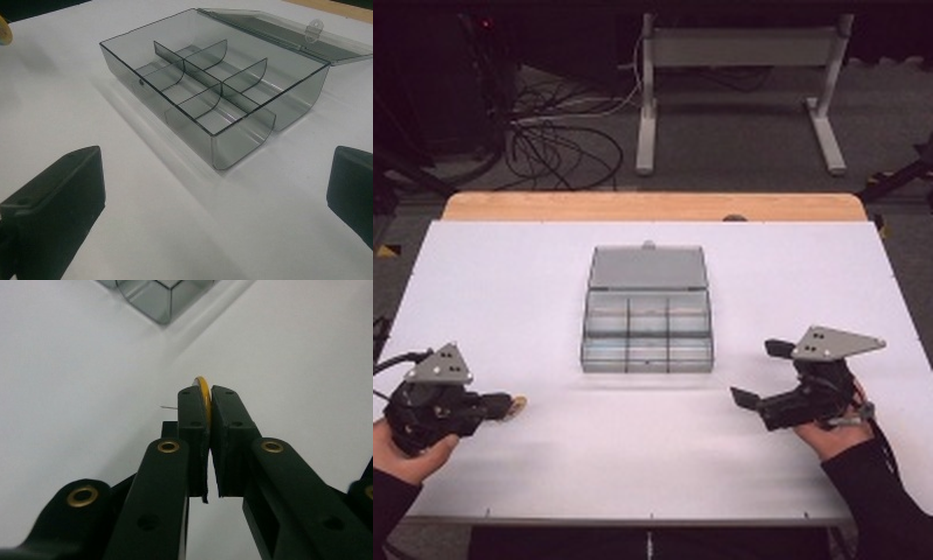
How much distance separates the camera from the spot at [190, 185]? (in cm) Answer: 18.4
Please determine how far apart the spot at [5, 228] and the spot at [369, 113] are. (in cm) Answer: 26.0
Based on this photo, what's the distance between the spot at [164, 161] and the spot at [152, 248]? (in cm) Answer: 6.8
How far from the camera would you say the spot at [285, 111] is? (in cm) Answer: 19.4
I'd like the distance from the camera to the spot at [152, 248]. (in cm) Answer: 15.5
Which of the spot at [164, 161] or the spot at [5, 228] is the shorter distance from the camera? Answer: spot at [5, 228]
